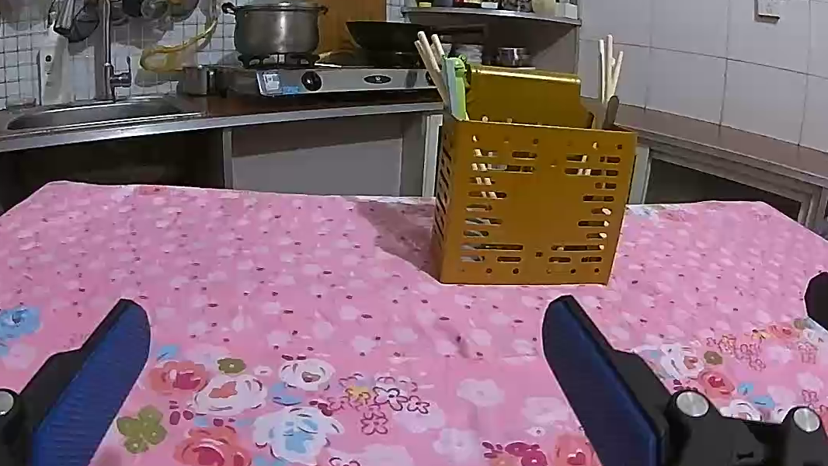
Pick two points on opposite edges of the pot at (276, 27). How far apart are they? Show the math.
Actual size ≈ 23.3 cm
Opposite edges: (235, 29), (318, 23)
Size in the image = √((318 − 235)² + (29 − 23)²) = 83 px
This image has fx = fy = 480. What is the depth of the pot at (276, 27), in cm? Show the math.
Distance from the camera = focal length × actual size ÷ size in the image = 480 × 23.3 ÷ 83 = 134.7 cm
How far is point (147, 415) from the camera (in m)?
0.21
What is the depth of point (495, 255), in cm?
36.0
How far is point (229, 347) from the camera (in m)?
0.27
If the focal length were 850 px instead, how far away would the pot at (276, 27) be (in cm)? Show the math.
Distance from the camera = focal length × actual size ÷ size in the image = 850 × 23.3 ÷ 83 = 238.6 cm
